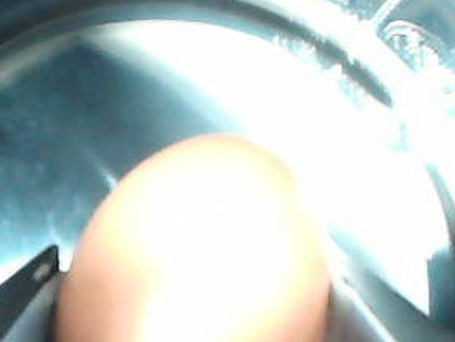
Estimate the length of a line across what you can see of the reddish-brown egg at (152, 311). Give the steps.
Real size: about 4.4 cm
Opposite edges: (56, 311), (328, 311)
Size in the image = 328 - 56 = 272 px
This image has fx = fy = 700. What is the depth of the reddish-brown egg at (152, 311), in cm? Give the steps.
Distance from the camera = focal length * real size / size in the image = 700 * 4.4 / 272 = 11.3 cm
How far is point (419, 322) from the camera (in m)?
0.106
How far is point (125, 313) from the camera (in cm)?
10.2
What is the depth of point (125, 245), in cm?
10.7
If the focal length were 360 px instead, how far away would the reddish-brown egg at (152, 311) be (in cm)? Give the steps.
Distance from the camera = focal length * real size / size in the image = 360 * 4.4 / 272 = 5.8 cm
